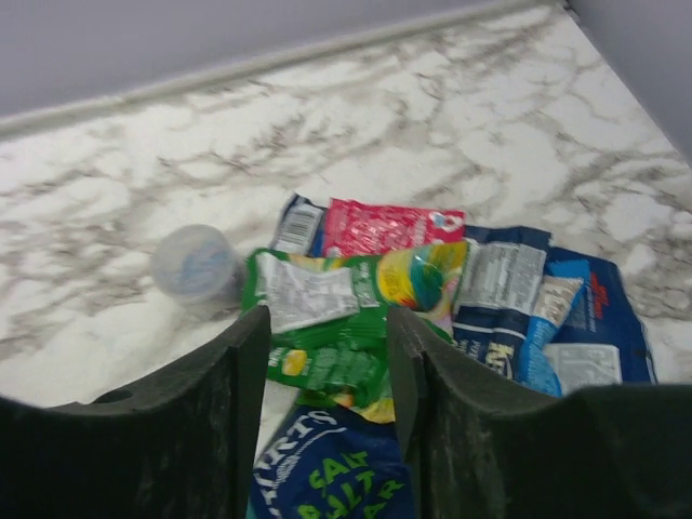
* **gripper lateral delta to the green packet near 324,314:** left 0.7 centimetres
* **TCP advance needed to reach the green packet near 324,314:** 6.2 centimetres
